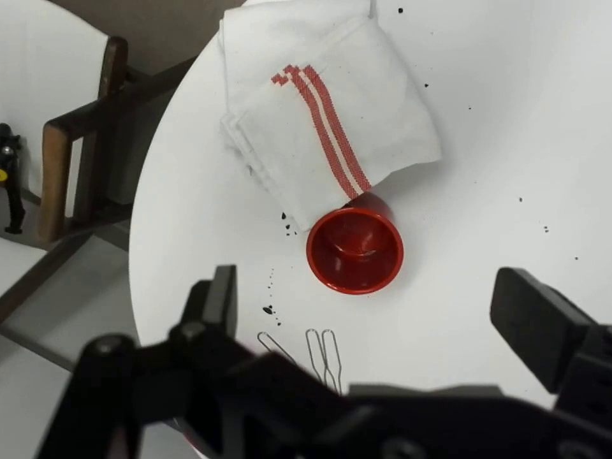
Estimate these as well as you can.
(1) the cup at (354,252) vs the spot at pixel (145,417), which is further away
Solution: Out of the cup at (354,252) and the spot at pixel (145,417), the one further from the camera is the cup at (354,252).
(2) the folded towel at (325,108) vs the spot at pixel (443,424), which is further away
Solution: Out of the folded towel at (325,108) and the spot at pixel (443,424), the one further from the camera is the folded towel at (325,108).
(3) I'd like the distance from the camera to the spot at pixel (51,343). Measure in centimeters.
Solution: From the viewpoint of this photo, the spot at pixel (51,343) is 103cm away.
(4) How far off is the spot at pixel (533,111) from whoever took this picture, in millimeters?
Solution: The depth of the spot at pixel (533,111) is 461mm.
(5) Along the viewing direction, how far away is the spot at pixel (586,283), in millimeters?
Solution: The camera is separated from the spot at pixel (586,283) by 508mm.
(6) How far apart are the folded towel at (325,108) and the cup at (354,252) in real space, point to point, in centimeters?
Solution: Measured in 3D, the distance from the folded towel at (325,108) to the cup at (354,252) is 17cm.
